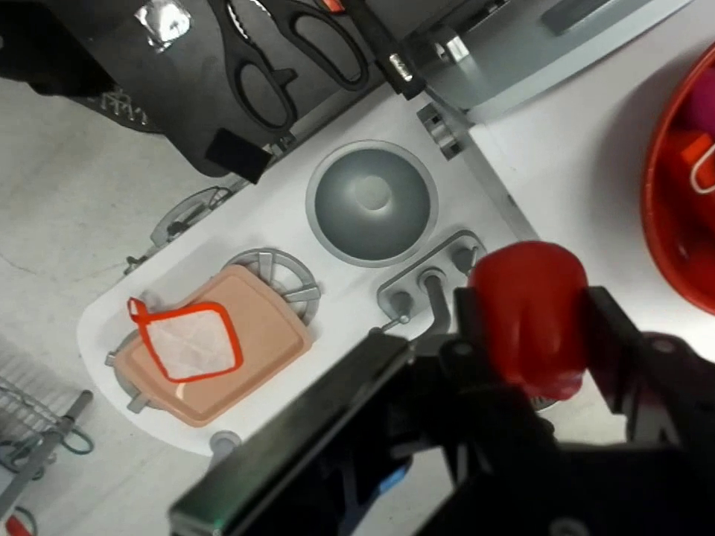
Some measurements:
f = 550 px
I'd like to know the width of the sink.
Roughly 6.3 in
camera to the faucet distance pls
Roughly 26.0 in
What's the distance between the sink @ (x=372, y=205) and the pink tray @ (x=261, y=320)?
Roughly 8.1 in
